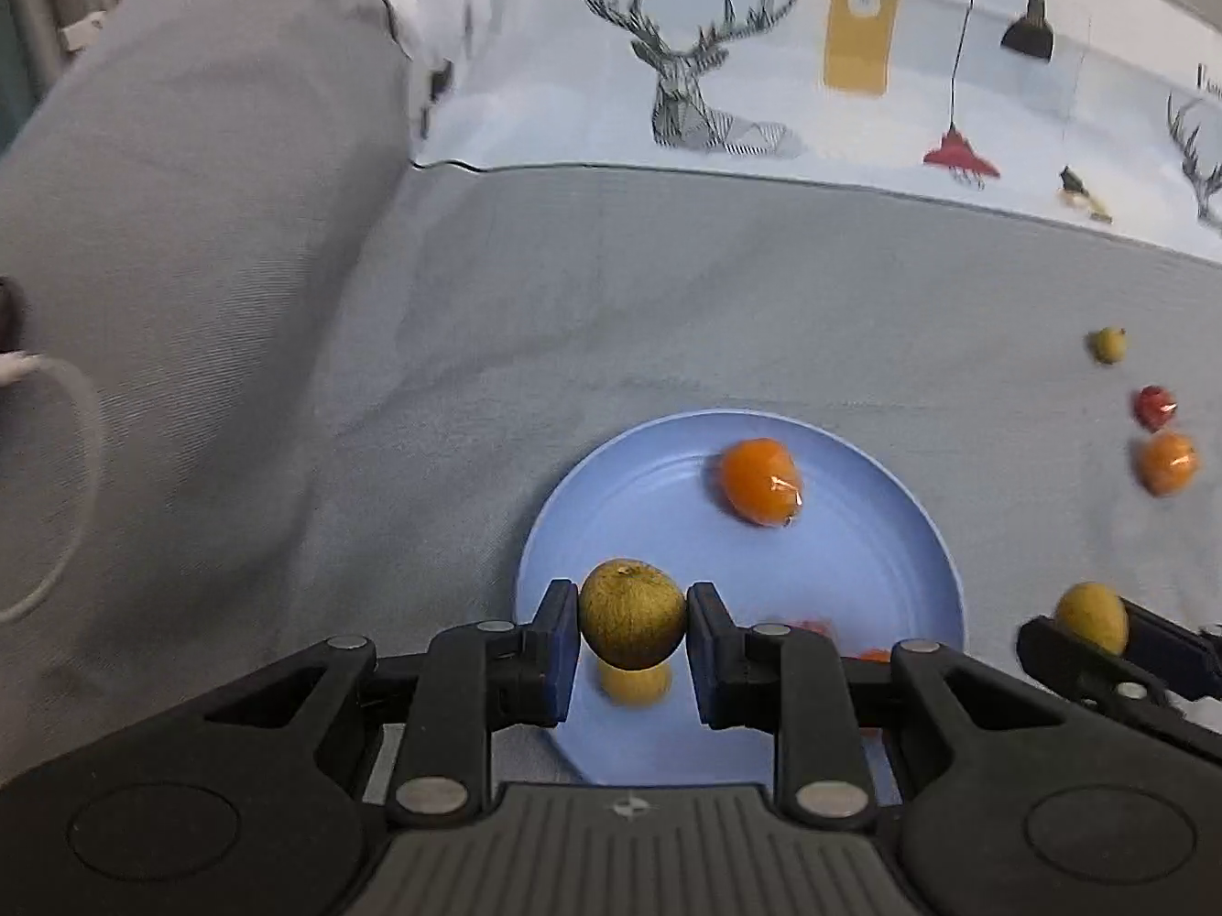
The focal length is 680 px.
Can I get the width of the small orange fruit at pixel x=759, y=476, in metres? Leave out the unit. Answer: 0.038
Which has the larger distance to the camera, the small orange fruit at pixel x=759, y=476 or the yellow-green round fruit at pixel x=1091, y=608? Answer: small orange fruit
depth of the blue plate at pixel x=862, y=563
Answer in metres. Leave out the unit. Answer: 0.308
